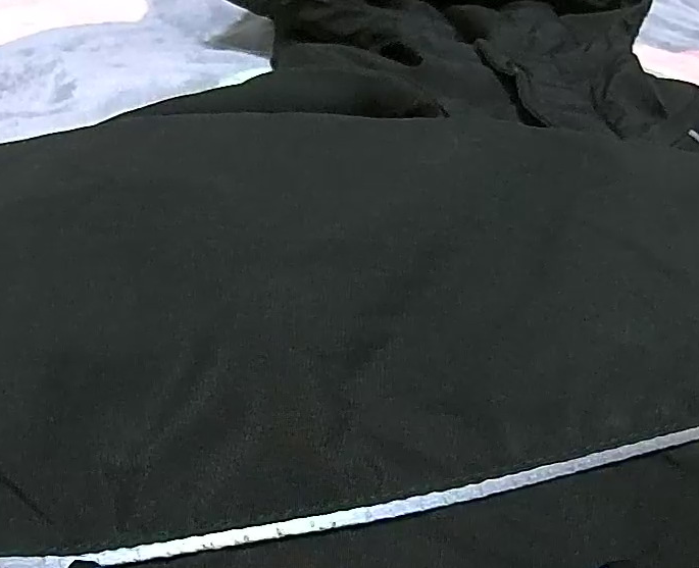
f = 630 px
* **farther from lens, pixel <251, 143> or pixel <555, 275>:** pixel <251, 143>
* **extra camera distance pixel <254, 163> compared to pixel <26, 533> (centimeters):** 7.2
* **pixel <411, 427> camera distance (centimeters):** 11.6
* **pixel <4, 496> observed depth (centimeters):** 10.1
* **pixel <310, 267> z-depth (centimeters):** 14.0
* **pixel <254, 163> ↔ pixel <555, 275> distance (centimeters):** 8.3
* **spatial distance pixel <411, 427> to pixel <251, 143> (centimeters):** 9.8
